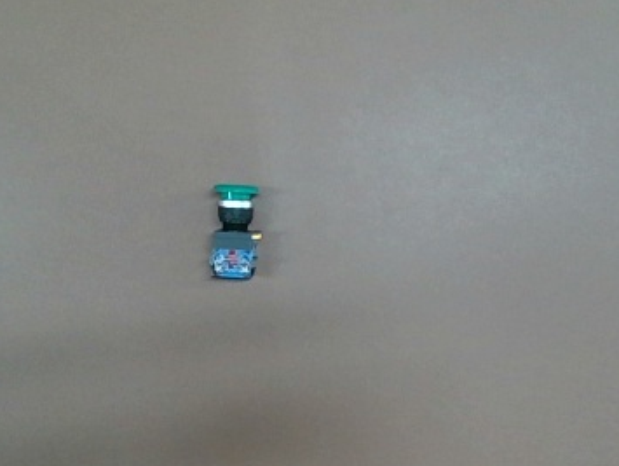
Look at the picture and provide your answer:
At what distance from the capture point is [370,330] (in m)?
0.593

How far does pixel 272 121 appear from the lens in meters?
0.594

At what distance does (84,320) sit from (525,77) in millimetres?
438

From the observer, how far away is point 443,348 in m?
0.589

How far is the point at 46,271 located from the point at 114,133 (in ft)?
0.441

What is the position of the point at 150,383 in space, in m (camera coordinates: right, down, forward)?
(-0.141, 0.135, 0.604)

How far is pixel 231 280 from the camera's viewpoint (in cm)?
58.0

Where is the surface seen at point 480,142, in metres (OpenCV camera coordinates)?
(0.148, -0.077, 0.585)

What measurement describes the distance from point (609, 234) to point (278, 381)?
32.1 centimetres

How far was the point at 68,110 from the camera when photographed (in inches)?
23.75

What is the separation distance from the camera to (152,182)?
1.970ft

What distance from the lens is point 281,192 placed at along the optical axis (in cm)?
59.5

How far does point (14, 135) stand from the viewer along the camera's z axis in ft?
1.988

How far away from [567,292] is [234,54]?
0.354 meters

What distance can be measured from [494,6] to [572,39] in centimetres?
7.3

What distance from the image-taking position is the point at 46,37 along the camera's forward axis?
23.75 inches

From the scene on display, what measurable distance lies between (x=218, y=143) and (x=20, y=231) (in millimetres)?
190

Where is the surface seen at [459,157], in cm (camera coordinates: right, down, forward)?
(13.0, -6.4, 58.6)
